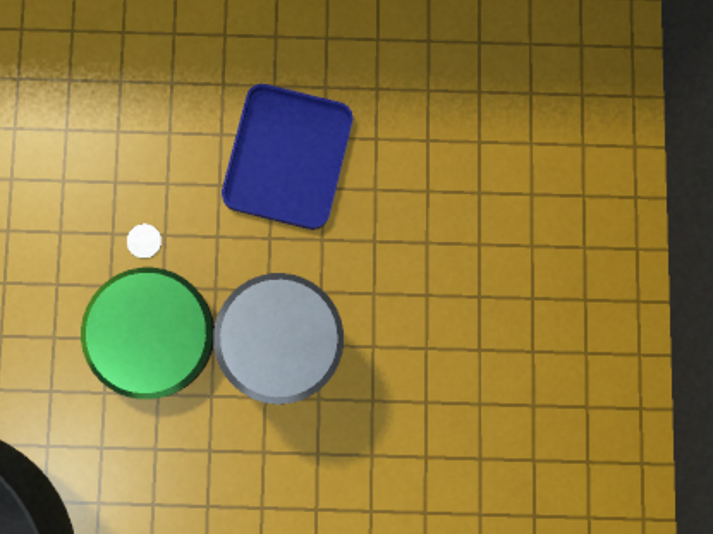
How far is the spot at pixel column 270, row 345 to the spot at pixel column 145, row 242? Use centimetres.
15.5

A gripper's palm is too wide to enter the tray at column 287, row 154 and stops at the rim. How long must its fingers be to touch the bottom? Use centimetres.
1.0

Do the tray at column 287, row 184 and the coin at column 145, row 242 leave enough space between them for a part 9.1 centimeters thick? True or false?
False.

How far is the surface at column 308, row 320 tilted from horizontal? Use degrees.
0

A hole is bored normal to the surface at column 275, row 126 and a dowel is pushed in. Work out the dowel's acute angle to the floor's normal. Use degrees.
0

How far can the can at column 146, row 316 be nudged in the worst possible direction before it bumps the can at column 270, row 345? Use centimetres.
0.5

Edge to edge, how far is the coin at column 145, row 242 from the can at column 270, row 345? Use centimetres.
6.5

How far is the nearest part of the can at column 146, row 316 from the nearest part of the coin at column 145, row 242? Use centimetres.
1.0

